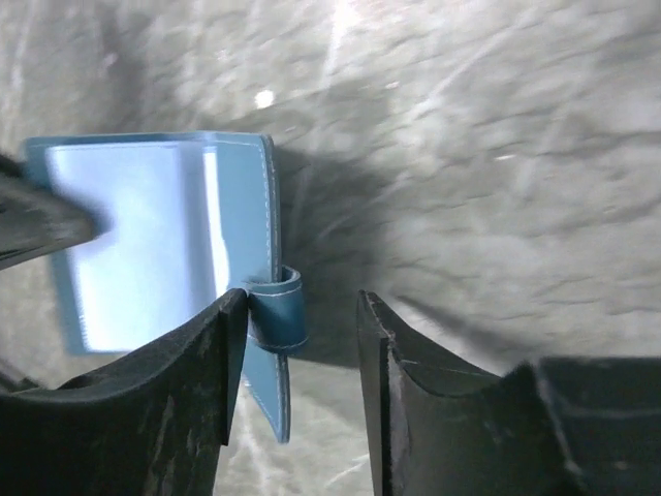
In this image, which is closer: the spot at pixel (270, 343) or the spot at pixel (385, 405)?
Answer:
The spot at pixel (385, 405)
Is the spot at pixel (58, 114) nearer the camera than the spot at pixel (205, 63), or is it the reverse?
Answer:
The spot at pixel (205, 63)
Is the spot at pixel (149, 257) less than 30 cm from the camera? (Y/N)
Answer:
Y
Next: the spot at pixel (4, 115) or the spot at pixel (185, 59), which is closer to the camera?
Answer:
The spot at pixel (185, 59)
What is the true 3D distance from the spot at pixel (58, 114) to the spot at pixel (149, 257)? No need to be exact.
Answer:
About 15 cm
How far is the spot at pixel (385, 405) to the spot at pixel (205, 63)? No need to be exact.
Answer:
About 16 cm
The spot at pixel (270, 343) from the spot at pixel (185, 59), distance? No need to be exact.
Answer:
About 13 cm
